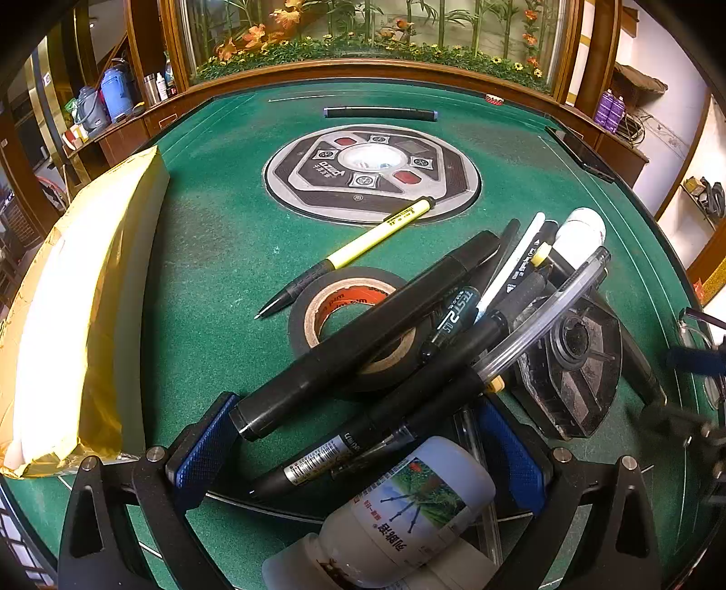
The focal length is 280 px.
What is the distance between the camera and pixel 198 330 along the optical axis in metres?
0.134

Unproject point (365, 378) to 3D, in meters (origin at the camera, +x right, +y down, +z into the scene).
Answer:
(0.003, 0.025, 0.103)

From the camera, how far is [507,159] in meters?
0.247

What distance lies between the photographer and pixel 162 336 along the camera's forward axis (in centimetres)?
13.1

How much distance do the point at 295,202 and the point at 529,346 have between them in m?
0.175

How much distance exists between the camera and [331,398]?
0.116 meters

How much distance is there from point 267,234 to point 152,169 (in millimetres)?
150

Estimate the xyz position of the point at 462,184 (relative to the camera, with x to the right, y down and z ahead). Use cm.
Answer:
(8.7, -10.8, 20.5)

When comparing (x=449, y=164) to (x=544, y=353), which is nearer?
(x=544, y=353)

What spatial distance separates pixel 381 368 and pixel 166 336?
122 mm

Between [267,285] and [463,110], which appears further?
[463,110]

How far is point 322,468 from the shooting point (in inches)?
3.40

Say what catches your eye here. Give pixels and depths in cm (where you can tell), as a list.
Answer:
- thick black marker (363, 341): 10.1 cm
- white bottle (399, 513): 6.3 cm
- round panel (372, 173): 21.1 cm
- yellow pen (354, 250): 15.3 cm
- purple-capped marker (381, 112): 29.1 cm
- yellow packet (68, 309)

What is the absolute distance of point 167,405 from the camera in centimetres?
11.1

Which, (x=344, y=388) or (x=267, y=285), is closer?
(x=344, y=388)

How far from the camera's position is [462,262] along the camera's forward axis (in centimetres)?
12.1

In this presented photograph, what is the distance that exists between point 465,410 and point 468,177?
0.657 ft

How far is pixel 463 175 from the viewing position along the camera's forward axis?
21.5 centimetres
